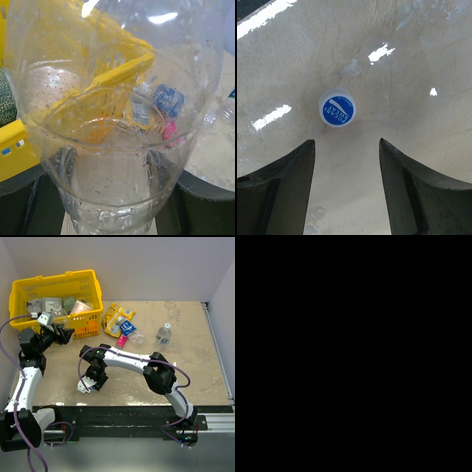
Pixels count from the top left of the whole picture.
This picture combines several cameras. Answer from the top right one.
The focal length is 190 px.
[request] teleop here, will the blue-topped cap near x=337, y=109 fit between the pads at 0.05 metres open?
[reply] yes
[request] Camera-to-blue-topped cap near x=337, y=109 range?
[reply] The distance between the lens and the blue-topped cap near x=337, y=109 is 0.153 metres.
